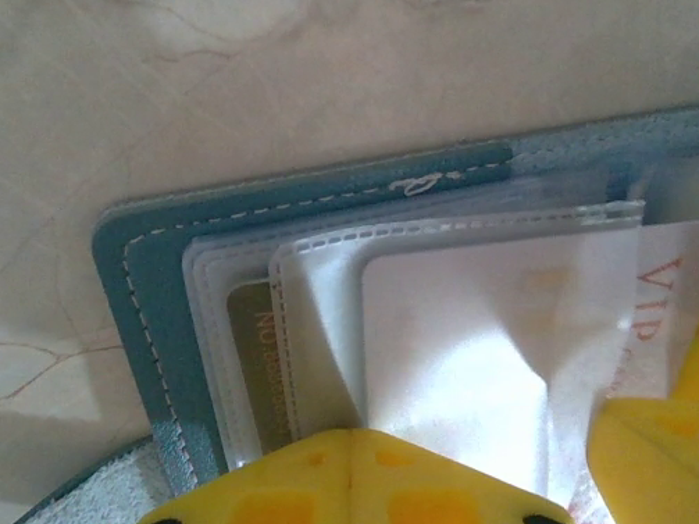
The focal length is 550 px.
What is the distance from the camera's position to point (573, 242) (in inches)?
3.07

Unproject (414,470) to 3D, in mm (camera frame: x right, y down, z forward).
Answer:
(9, 28, 75)

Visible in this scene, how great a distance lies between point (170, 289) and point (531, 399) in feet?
0.19

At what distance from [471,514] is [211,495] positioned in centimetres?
3.2

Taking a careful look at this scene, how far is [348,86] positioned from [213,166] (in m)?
0.02

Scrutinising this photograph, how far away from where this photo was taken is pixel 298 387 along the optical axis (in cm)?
8.1

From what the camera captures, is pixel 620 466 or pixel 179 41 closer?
pixel 179 41

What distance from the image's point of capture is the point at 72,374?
3.07 inches

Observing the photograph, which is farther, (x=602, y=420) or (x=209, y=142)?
(x=602, y=420)

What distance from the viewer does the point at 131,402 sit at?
8.4 centimetres

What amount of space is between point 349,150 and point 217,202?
19 mm

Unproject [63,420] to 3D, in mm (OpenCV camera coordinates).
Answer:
(-43, 24, 82)

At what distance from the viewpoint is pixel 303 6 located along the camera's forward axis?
6.2cm

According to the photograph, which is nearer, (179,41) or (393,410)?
(179,41)

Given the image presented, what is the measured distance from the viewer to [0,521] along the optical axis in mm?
88

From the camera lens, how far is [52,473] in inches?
3.39

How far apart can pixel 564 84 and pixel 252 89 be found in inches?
1.77

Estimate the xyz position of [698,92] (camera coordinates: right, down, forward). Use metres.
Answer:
(0.056, -0.027, 0.087)

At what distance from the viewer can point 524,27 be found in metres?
0.07

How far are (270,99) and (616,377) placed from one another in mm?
70

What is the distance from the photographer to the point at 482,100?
7.5 centimetres
